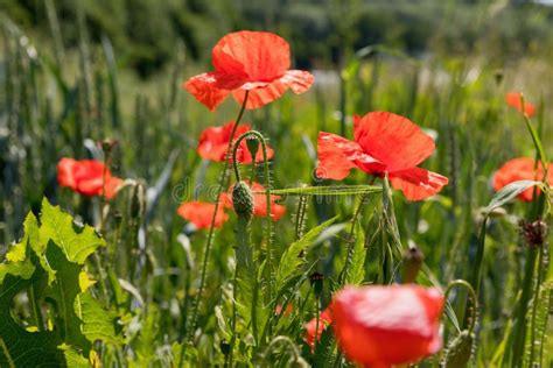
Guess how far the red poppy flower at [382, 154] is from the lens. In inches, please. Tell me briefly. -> It's 25.1 in away.
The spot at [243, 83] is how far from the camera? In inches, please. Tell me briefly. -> Approximately 26.7 in.
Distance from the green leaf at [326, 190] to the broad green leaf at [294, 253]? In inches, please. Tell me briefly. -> Straight line: 2.0 in.
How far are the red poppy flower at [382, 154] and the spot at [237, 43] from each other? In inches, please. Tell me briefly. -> 4.4 in or so.
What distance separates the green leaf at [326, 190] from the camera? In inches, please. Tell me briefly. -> Approximately 22.4 in.
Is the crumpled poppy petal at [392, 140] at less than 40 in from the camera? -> Yes.
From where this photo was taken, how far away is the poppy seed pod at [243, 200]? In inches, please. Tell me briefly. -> That's 23.5 in.
